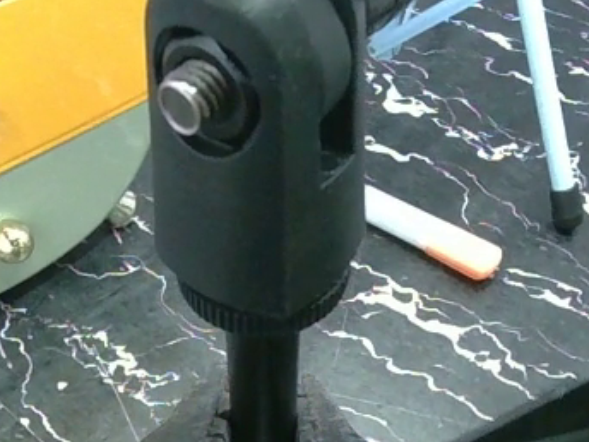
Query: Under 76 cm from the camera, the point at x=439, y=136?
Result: Yes
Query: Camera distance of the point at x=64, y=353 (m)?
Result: Approximately 0.401 m
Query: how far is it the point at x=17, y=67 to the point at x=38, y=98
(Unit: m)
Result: Approximately 0.019 m
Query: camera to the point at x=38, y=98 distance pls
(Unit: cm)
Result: Approximately 35.4 cm
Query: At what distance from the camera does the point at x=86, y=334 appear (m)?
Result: Approximately 0.410 m
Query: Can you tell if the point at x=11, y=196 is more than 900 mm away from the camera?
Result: No
